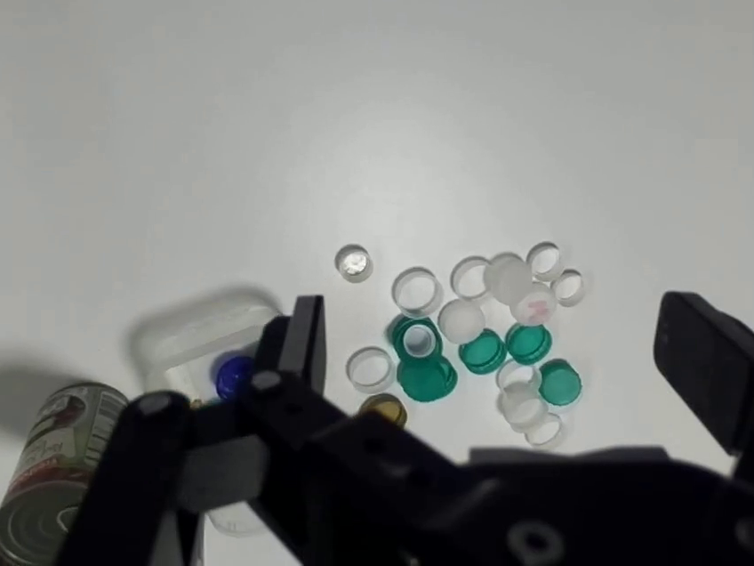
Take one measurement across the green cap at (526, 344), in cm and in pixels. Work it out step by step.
Physical span: about 4.2 cm
Edge pixels: (507, 344), (551, 344)
Span in the image = 551 - 507 = 44 px
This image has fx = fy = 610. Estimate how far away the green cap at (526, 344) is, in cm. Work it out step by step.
Distance from the camera = focal length * physical span / span in the image = 610 * 4.2 / 44 = 58.2 cm
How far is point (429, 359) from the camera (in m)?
0.525
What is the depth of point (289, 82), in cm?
42.2
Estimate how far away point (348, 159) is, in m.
0.452
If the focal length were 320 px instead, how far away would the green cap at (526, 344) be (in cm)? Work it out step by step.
Distance from the camera = focal length * physical span / span in the image = 320 * 4.2 / 44 = 30.5 cm
